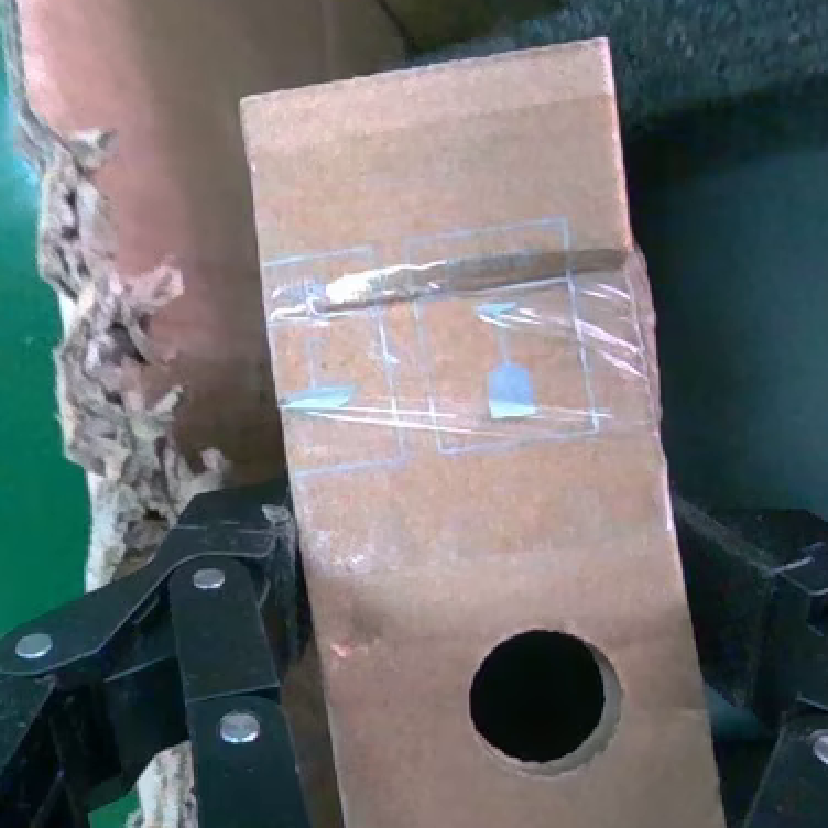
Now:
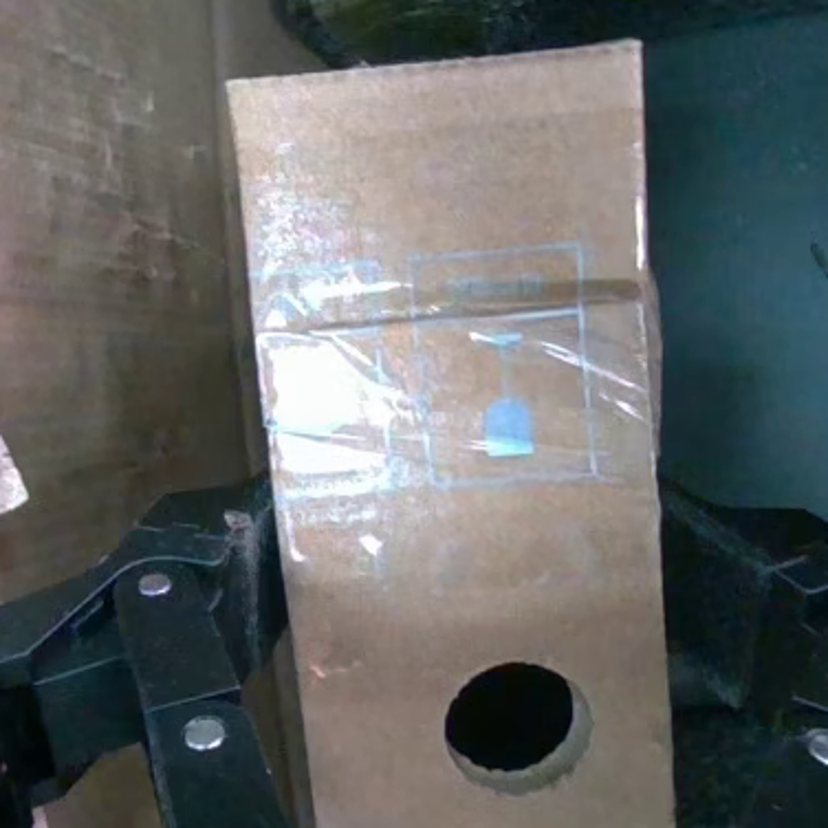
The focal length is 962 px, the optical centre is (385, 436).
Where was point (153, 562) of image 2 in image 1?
on the gripper
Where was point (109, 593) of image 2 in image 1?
on the gripper
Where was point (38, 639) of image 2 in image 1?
on the gripper
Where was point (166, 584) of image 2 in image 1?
on the gripper
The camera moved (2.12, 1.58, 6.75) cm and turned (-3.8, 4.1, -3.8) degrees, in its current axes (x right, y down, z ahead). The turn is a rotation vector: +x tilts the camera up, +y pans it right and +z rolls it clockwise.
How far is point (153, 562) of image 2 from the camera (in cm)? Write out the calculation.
Same point in image 1: it moves with the camera, so can't triangulate
Depth by eye: about 12.6 cm
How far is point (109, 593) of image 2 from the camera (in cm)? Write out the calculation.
Same point in image 1: it moves with the camera, so can't triangulate
Depth by eye: about 12.4 cm
